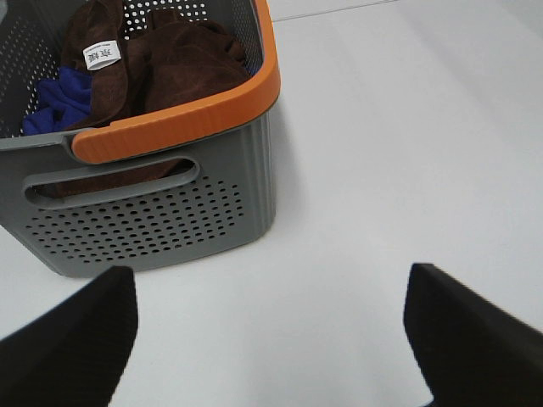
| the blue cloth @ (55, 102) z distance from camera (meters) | 0.456 |
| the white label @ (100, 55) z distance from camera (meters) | 0.413 |
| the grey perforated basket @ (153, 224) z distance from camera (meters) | 0.347 |
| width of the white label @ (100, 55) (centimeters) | 3.4 |
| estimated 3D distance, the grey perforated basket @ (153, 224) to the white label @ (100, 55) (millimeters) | 186 |
